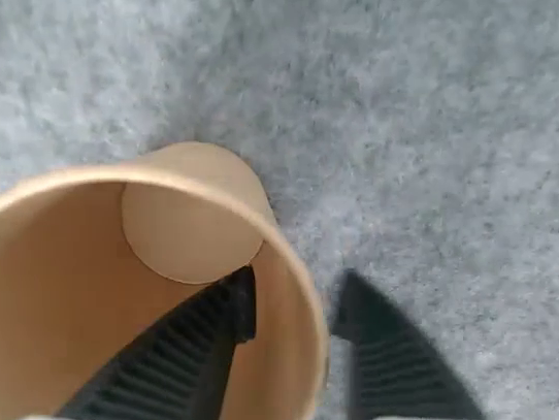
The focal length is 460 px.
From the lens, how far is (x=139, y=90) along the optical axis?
6.66 inches

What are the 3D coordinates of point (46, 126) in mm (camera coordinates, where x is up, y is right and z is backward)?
(30, -85, -172)

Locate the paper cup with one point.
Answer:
(75, 300)

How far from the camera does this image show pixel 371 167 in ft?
0.583

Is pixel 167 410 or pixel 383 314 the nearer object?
pixel 167 410

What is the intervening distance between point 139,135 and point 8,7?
0.197 ft

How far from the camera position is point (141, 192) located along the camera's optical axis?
0.175 meters

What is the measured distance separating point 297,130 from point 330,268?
2.26 inches

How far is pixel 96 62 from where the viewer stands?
0.167 m

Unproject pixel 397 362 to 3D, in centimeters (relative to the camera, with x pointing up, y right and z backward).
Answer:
(-3.2, 2.4, -9.6)

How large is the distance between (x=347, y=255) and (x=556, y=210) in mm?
84

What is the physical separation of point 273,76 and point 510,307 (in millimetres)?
136

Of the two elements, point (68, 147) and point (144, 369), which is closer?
point (144, 369)

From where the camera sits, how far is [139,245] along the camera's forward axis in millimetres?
174

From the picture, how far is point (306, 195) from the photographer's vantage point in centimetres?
18.1

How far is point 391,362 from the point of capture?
0.096 metres

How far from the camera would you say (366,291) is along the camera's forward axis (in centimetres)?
12.6
